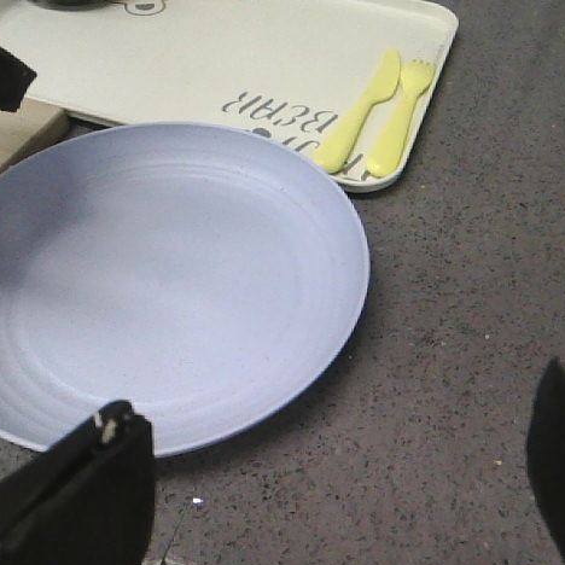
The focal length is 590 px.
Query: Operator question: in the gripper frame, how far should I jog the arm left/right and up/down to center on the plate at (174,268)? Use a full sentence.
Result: It's 4 inches to the left and 2 inches down in the gripper's frame.
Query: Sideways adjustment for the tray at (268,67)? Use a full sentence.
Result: To line the gripper up with the tray at (268,67), it needs to move 2 inches to the left.
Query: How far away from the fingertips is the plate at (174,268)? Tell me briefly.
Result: The plate at (174,268) sits 10 inches from the gripper's fingertips.
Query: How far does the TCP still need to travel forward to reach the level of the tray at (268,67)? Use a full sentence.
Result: Only counting the approach direction, the tray at (268,67) is forward of the fingertip plane by 16 inches.
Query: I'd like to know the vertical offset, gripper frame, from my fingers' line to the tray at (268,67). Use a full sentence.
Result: Seen from the wrist camera, the tray at (268,67) sits off the gripper axis vertically, at 2 inches up.
